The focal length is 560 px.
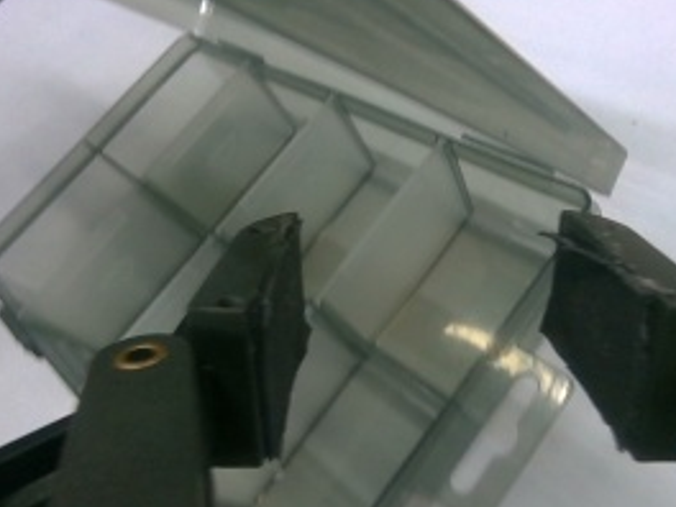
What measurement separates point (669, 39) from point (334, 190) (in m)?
0.141

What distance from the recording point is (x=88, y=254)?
212 millimetres

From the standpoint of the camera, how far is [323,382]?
0.178m

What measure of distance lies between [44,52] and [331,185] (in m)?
0.282

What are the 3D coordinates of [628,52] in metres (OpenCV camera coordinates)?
(0.113, -0.078, 0.207)

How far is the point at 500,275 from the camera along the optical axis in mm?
183

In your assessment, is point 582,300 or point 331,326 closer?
point 582,300

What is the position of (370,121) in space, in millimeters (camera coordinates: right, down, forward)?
(12, -47, 202)

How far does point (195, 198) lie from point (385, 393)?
0.372 feet

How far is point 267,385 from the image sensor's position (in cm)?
8.1

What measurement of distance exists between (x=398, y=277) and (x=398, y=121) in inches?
2.07

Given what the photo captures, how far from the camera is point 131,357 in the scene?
0.077 meters

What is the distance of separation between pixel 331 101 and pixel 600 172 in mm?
97

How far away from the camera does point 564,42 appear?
0.223m

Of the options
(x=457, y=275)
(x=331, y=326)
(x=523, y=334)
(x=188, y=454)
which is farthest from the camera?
(x=457, y=275)

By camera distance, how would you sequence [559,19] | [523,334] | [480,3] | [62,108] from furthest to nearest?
[62,108]
[480,3]
[559,19]
[523,334]

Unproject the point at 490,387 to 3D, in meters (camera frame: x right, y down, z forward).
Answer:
(0.037, 0.032, 0.130)

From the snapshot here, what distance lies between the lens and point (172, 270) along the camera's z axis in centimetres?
24.1

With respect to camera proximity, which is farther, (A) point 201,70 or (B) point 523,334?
(A) point 201,70

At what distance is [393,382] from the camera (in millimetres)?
180

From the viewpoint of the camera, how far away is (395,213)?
0.545 feet

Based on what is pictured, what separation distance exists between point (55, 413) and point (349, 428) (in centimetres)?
12.9

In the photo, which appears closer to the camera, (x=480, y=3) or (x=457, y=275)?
(x=457, y=275)
